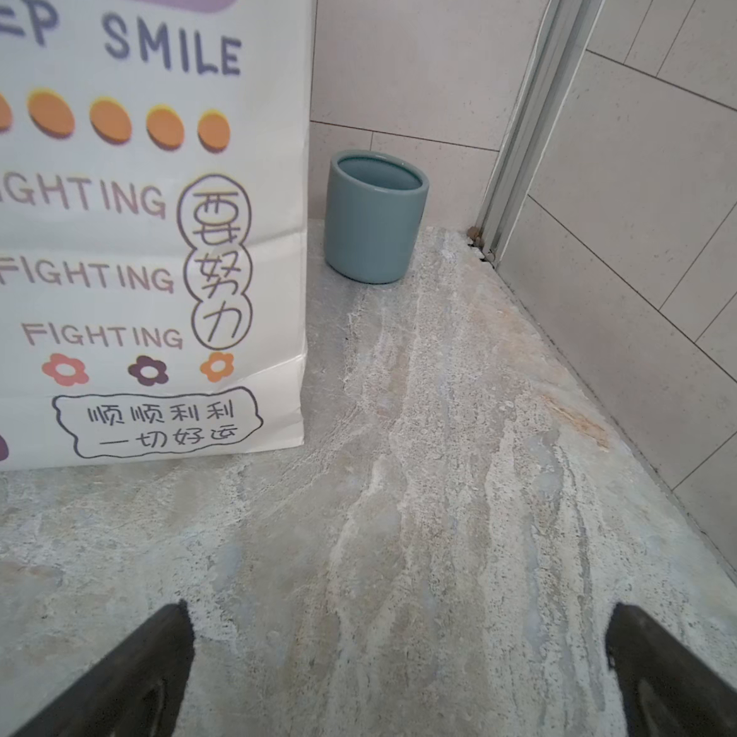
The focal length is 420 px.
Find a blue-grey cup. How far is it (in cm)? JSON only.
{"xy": [377, 199], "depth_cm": 30.4}
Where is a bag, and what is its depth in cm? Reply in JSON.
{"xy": [62, 133], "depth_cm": 10.8}
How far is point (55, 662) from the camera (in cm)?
14.5
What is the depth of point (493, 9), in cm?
37.4
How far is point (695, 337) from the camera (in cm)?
31.3
